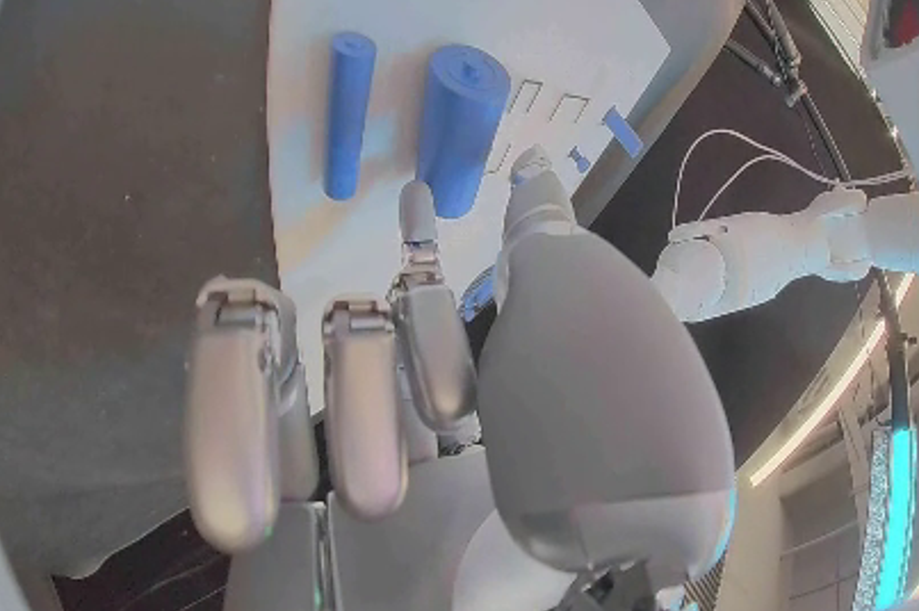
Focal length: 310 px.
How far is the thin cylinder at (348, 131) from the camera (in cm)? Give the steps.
Physical size ~ 5.0 cm
Edge pixels: (345, 200), (354, 33)
Size in pixels = sqrt((354 - 345)**2 + (200 - 33)**2) = 167 px
Distance from the camera = focal length * physical size / size in pixels = 310 * 5.0 / 167 = 9.3 cm
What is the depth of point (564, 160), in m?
0.277
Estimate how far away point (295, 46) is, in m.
0.073
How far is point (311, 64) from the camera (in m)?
0.080
